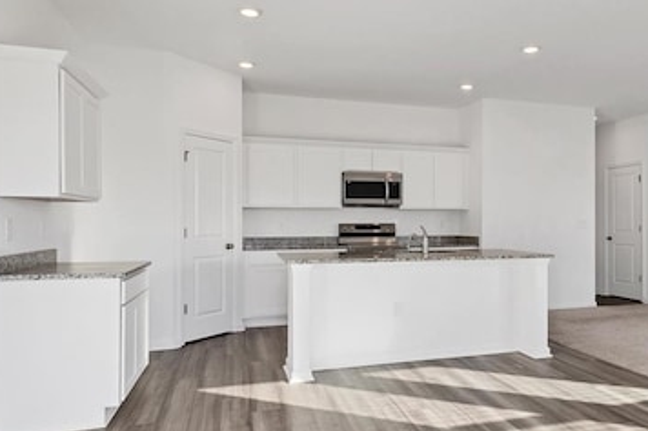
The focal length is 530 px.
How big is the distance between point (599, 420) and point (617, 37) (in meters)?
3.26

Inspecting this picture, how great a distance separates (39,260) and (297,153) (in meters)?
3.17

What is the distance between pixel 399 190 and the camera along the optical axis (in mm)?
6780

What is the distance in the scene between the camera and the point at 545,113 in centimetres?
691

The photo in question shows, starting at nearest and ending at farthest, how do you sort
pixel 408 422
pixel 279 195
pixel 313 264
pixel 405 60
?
pixel 408 422 → pixel 313 264 → pixel 405 60 → pixel 279 195

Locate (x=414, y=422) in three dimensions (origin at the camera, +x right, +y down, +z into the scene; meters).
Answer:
(0.57, 1.30, 3.21)

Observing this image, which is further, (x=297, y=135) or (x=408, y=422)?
(x=297, y=135)

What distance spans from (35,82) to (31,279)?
1.17m

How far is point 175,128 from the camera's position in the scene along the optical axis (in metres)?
5.55

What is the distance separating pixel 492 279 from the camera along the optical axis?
15.9 feet

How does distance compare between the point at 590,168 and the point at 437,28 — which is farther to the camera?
the point at 590,168

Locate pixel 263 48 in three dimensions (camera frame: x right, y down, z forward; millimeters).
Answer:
(-529, -1568, 5140)

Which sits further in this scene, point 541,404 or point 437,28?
point 437,28

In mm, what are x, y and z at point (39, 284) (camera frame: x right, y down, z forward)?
(-1639, 414, 3438)

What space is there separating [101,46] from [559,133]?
5565 mm

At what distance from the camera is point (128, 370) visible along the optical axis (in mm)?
3768

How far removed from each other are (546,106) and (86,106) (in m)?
5.56

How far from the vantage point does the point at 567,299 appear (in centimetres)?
693

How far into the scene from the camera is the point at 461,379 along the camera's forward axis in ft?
13.3

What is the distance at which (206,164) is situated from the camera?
5875mm

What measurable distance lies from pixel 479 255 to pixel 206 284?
2874 mm

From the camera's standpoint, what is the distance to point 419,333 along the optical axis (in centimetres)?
467

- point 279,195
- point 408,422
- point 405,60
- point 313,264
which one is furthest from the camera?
point 279,195
